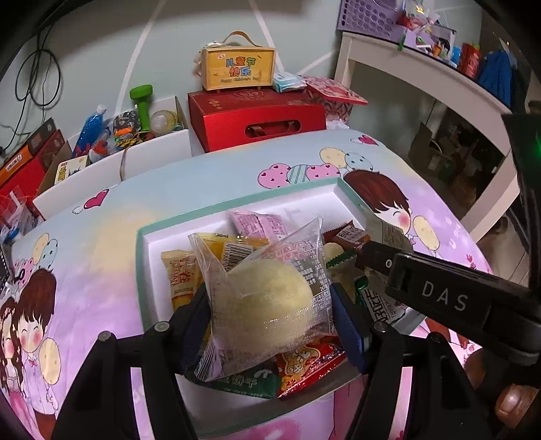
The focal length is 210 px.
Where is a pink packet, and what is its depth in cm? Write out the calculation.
Location: (254, 225)
Endpoints: (233, 223), (286, 230)
Apparent size = sqrt((286 - 233)^2 + (230 - 223)^2) = 53 px
True size ≈ 5.8 cm
Depth = focal length * true size / apparent size = 210 * 5.8 / 53 = 23.0 cm
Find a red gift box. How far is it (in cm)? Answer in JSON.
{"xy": [228, 118], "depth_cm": 39.8}
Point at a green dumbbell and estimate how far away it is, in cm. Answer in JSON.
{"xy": [139, 93], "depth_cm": 39.4}
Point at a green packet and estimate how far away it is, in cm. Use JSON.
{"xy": [260, 381], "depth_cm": 12.6}
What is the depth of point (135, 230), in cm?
24.4
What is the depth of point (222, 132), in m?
0.406
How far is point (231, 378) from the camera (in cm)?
12.3
